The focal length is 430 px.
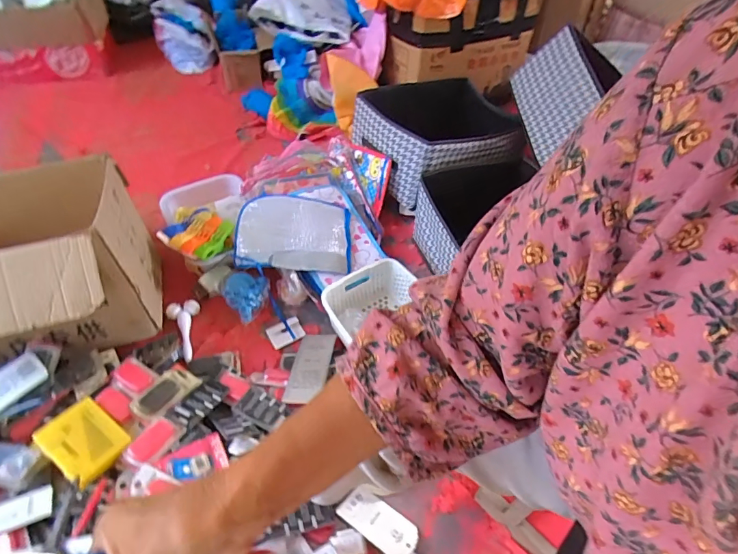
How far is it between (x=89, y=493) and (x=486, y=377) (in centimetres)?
66.7

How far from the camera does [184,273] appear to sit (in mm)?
1067

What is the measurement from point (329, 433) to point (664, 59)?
259 millimetres

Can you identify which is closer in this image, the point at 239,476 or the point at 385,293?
the point at 239,476

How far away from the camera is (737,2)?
0.497 feet

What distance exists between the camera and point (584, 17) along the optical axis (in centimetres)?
152.6

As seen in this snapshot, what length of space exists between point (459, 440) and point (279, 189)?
85.0cm

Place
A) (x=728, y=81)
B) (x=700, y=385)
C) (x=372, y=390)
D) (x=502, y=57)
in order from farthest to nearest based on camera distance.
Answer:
(x=502, y=57) > (x=372, y=390) > (x=700, y=385) > (x=728, y=81)

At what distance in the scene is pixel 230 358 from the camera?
0.864 metres

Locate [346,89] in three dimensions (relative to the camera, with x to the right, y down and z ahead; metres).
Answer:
(-0.072, -0.604, 1.378)

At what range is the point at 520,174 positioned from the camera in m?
1.046

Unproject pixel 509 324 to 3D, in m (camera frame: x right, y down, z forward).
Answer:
(0.082, 0.028, 0.250)

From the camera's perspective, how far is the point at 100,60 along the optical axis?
5.109ft

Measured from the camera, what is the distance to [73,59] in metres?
1.503

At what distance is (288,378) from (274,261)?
0.843 feet

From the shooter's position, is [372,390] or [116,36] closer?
[372,390]

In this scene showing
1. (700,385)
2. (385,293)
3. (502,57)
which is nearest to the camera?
(700,385)

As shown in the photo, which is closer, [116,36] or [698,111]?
[698,111]

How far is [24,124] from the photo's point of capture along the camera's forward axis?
1.273 m

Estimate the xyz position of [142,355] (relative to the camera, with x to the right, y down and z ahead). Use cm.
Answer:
(-44.0, 15.2, 82.3)

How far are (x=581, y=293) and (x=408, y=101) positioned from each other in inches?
42.11

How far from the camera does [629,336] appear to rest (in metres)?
0.209

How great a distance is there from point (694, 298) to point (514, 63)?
1468 mm
